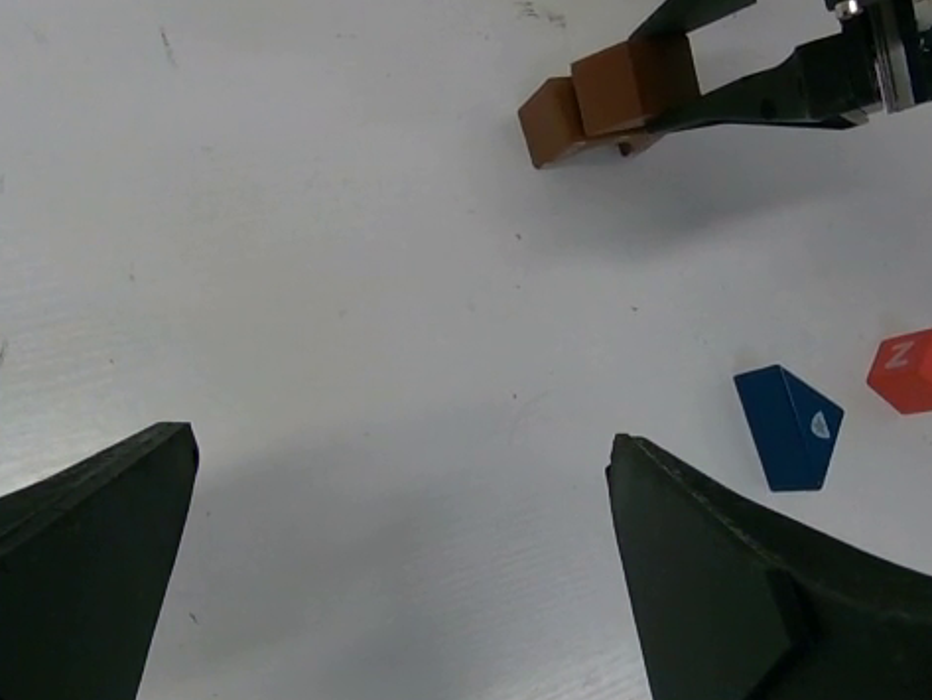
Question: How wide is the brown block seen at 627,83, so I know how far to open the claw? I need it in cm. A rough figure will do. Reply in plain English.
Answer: To grasp the brown block seen at 627,83, the gripper must open about 3 centimetres.

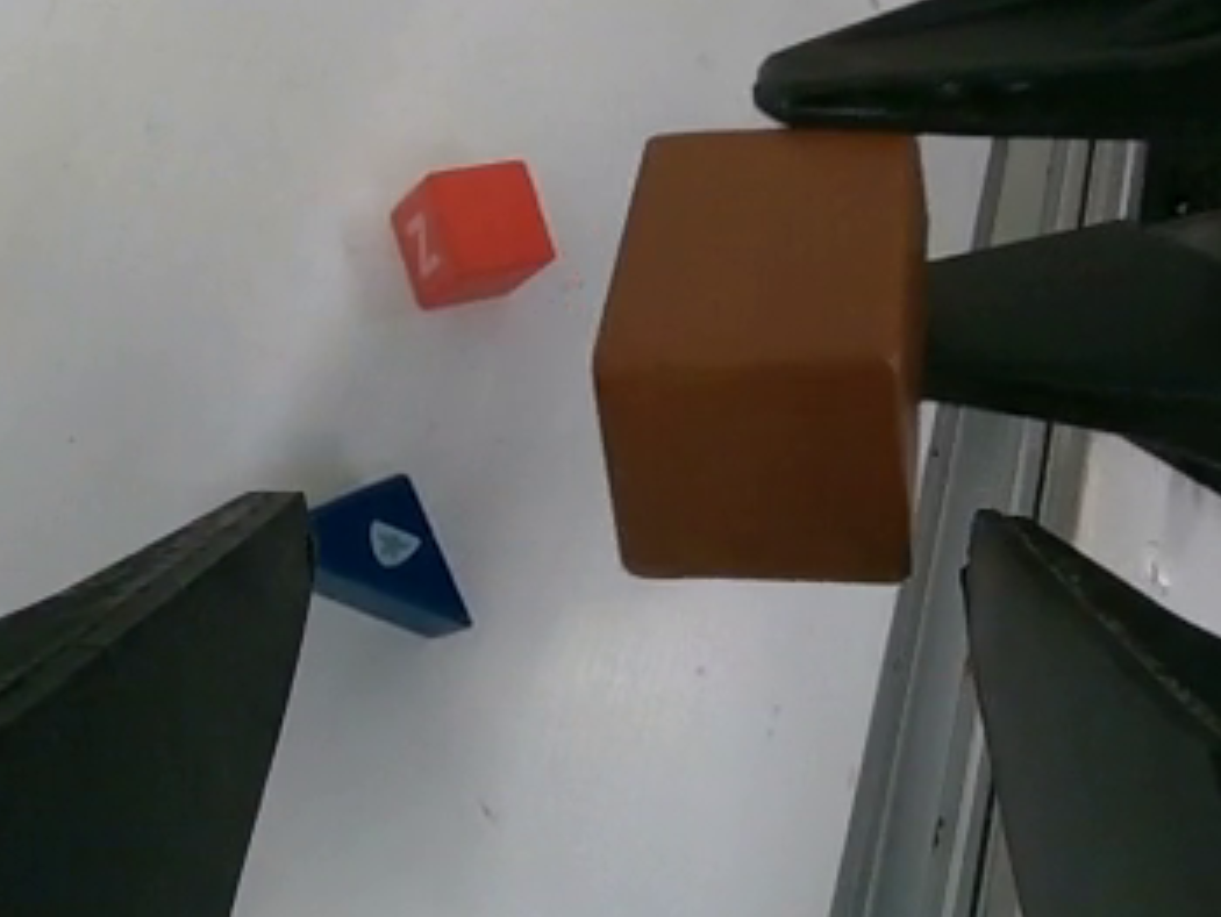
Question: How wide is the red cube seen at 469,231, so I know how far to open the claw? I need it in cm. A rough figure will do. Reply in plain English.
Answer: To grasp the red cube seen at 469,231, the gripper must open about 4 centimetres.

